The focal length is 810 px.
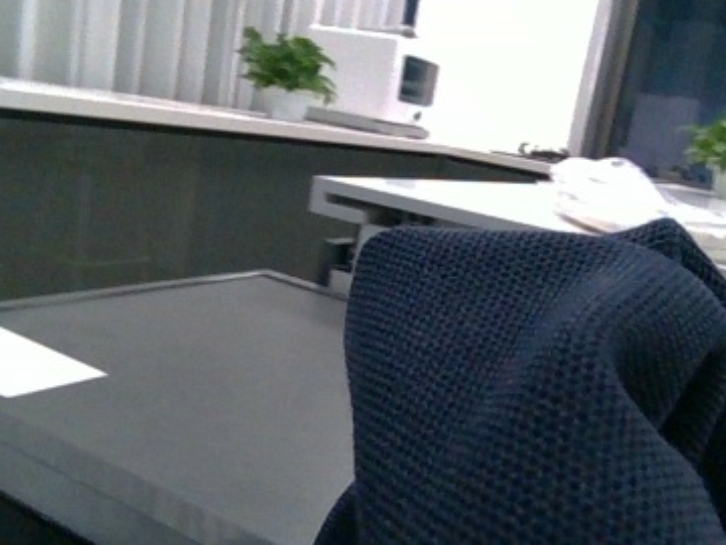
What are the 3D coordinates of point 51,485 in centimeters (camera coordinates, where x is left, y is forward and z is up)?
(14.0, 36.3, -9.6)

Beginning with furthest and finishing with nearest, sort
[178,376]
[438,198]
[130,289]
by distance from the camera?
[438,198] > [130,289] > [178,376]

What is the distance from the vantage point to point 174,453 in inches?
16.61

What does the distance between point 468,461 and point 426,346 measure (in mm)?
12

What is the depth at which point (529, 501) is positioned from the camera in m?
0.060

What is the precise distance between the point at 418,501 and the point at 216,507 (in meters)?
0.330

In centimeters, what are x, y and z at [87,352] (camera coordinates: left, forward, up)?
(18.2, 54.1, -5.3)

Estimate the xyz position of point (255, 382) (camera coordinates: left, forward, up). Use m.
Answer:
(0.072, 0.545, -0.074)

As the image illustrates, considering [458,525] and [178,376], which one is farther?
[178,376]

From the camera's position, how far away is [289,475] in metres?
0.419

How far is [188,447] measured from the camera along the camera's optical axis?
431 mm

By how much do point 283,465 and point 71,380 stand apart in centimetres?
15.0

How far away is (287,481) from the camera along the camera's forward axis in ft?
1.355

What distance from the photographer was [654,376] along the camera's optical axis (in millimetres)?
68

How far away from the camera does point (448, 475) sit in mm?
63

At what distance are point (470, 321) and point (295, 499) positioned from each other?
1.126 ft

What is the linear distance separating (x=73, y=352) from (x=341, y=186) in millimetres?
408

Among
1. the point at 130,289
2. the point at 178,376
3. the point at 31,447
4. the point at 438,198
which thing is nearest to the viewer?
the point at 31,447

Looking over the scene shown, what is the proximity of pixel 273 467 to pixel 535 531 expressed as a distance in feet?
1.251

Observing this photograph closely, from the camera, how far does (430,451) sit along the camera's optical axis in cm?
6.5

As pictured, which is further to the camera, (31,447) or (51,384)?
(51,384)

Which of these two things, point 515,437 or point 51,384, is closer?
point 515,437

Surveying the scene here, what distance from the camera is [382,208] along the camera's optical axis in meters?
0.868
